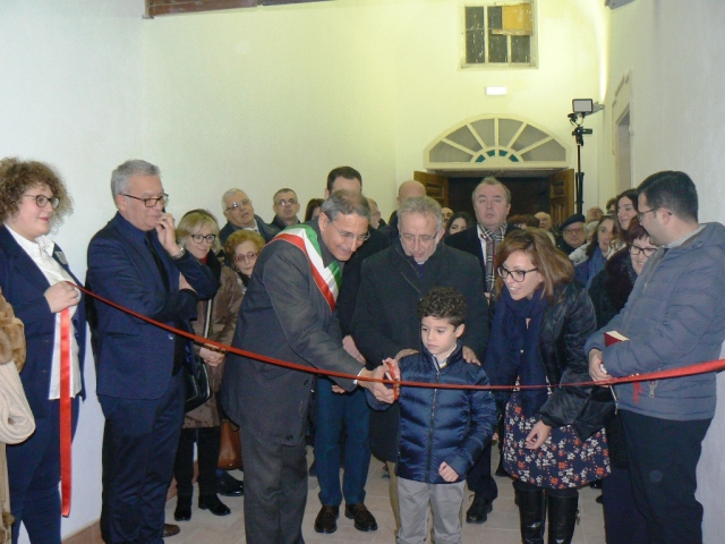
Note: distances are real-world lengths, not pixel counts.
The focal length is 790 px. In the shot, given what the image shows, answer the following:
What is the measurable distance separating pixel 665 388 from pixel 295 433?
1.38 m

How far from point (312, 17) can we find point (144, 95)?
376 cm

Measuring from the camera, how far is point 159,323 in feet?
10.3

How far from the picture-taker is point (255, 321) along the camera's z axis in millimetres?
3059

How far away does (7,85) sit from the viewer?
10.8ft

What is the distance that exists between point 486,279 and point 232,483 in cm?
190

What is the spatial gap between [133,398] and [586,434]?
1.79 metres

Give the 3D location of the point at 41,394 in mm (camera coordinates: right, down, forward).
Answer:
(-1173, 449, 2881)

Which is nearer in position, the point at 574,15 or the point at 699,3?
the point at 699,3

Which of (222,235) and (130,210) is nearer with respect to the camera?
(130,210)

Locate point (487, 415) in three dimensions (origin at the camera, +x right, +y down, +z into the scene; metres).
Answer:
(0.47, 0.54, 2.96)

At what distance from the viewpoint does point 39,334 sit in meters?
2.88

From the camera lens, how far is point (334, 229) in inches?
117

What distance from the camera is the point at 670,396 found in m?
2.79

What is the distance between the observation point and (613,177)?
890 centimetres

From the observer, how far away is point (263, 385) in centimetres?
304

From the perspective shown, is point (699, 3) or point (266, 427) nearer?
point (266, 427)

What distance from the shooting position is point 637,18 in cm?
659

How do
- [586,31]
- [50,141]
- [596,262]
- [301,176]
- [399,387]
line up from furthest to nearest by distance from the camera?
[586,31] > [301,176] > [596,262] > [50,141] > [399,387]

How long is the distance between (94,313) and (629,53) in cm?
565

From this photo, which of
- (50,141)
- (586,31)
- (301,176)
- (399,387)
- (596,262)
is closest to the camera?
(399,387)

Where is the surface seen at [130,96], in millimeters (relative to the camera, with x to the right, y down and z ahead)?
(-1266, -957, 4312)

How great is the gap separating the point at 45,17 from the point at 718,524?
3623 mm
